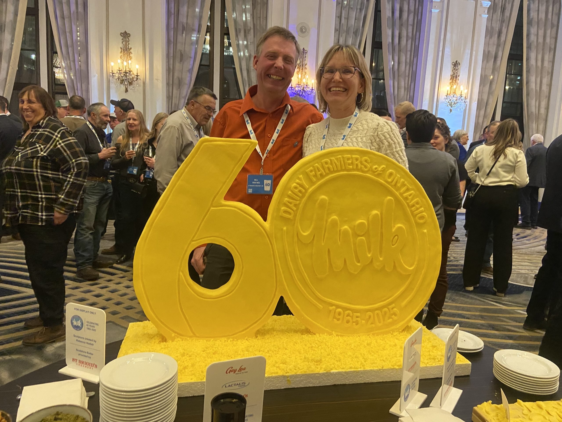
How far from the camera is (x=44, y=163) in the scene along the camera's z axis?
7.79 feet

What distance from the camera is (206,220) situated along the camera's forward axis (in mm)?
1247

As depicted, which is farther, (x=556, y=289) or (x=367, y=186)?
(x=556, y=289)

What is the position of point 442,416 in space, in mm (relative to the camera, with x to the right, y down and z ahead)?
(407, 519, 982)

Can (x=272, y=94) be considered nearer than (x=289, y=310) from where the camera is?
Yes

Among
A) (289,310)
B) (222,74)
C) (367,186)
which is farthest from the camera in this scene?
(222,74)

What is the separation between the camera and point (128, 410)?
34.7 inches

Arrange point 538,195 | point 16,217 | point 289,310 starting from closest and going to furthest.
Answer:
1. point 289,310
2. point 16,217
3. point 538,195

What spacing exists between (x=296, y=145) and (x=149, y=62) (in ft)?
22.6

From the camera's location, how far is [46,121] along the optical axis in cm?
242

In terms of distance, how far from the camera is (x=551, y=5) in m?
8.85

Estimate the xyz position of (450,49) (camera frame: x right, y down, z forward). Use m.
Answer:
(3.74, -3.55, 8.56)

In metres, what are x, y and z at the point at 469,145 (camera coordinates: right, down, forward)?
(4.48, -1.55, 9.26)

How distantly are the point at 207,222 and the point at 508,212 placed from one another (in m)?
3.26

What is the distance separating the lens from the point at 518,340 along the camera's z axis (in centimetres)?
284

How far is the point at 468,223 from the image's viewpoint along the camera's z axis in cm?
397

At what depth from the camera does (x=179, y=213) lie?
1.22 m

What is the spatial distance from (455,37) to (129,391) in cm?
970

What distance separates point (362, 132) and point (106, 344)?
1.19 m

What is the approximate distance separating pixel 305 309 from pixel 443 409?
503 mm

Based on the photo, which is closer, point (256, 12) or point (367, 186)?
point (367, 186)

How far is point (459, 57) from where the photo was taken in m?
8.60

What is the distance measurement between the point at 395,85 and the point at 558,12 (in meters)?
4.25
